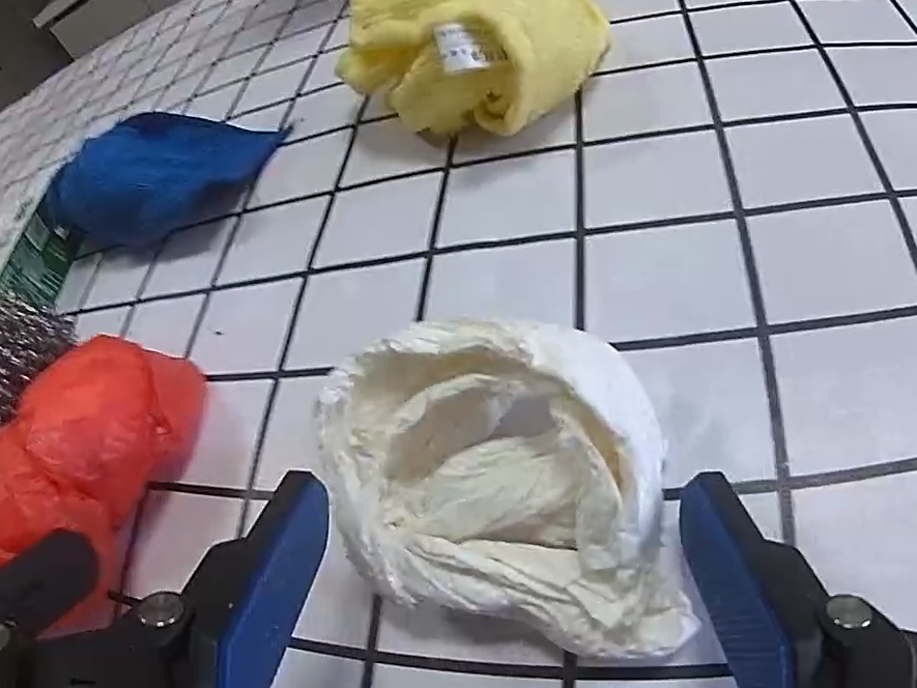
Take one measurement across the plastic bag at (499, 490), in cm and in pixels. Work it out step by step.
Actual size: about 5.9 cm
Edges: (469, 321), (524, 622)
Size in pixels = sqrt((524 - 469)^2 + (622 - 321)^2) = 306 px
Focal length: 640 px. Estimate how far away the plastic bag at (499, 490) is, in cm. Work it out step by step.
Distance from the camera = focal length * actual size / size in pixels = 640 * 5.9 / 306 = 12.3 cm
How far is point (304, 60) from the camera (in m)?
0.307
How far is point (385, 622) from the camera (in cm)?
13.1
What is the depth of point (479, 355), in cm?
12.2
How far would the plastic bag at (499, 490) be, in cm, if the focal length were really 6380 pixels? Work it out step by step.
Distance from the camera = focal length * actual size / size in pixels = 6380 * 5.9 / 306 = 123.0 cm
